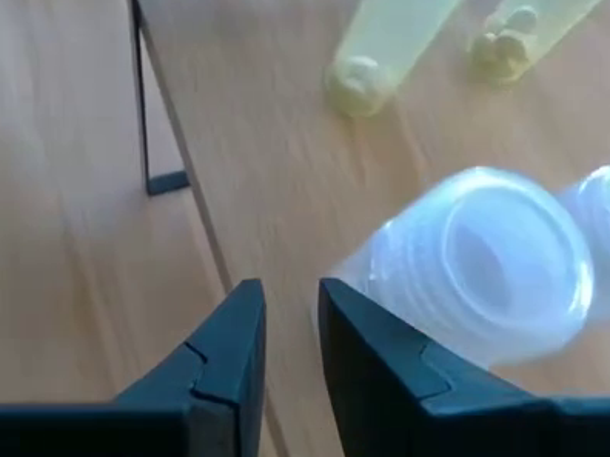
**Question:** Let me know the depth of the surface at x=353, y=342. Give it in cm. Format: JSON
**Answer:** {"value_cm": 8.3}

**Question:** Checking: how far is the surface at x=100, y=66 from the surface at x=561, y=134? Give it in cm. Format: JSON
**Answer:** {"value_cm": 26.3}

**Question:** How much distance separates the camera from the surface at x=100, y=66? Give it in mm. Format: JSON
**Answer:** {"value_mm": 307}

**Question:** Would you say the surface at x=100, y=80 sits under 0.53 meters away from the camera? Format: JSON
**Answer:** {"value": true}

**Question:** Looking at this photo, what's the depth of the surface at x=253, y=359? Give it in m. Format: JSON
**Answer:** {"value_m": 0.072}

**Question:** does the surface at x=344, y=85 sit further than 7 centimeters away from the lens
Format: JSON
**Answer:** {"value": true}

